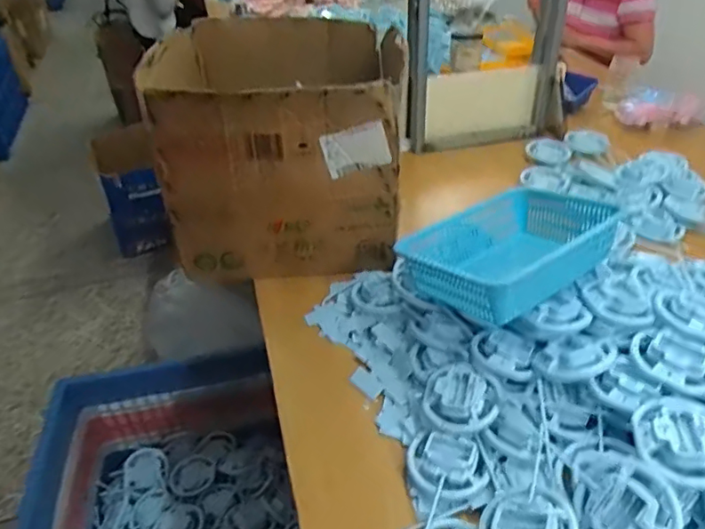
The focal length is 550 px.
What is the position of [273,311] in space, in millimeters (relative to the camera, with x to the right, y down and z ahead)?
(-132, 79, 943)

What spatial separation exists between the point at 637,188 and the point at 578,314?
576 millimetres

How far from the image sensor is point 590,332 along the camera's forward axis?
73.1 cm

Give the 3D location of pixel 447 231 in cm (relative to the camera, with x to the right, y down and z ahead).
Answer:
(15.5, -5.4, 89.3)

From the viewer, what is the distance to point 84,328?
2.15 m

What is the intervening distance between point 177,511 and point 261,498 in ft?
0.59

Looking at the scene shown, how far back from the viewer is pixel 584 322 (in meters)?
0.74

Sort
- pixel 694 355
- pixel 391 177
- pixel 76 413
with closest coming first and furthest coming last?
pixel 694 355, pixel 391 177, pixel 76 413

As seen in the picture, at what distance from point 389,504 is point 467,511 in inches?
3.62

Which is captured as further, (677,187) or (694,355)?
(677,187)

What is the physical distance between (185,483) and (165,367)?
27.5 centimetres

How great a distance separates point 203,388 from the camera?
144.9 centimetres

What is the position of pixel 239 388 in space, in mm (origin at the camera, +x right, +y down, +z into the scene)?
(-295, 325, 1479)

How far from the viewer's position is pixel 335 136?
0.88 meters

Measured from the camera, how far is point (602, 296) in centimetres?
74.4

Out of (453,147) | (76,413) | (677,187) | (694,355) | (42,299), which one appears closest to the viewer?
(694,355)

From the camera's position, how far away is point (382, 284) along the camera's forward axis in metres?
0.92

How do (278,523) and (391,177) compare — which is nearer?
(391,177)

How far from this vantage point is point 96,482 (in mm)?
1360

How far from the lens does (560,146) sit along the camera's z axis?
1.41m

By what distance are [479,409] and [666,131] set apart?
1.17 metres

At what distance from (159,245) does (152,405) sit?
1.23 metres

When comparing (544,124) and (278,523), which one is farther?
(544,124)
